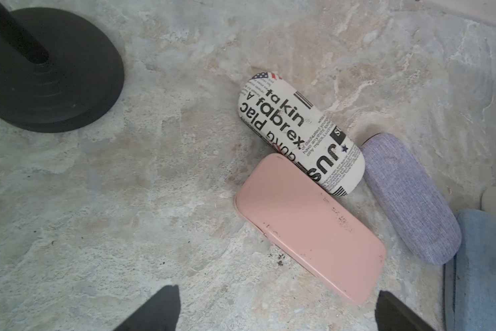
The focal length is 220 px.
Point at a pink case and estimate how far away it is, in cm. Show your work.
Location: (283, 202)
Edge pixels: (250, 175), (375, 281)
Size in pixels = sqrt((375 - 250)^2 + (281 - 175)^2) = 164 px
True size ≈ 16.1 cm
Distance from the camera = focal length * true size / size in pixels = 220 * 16.1 / 164 = 21.6 cm
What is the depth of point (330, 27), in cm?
31.3
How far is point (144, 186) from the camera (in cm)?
21.2
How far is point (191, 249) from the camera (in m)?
0.211
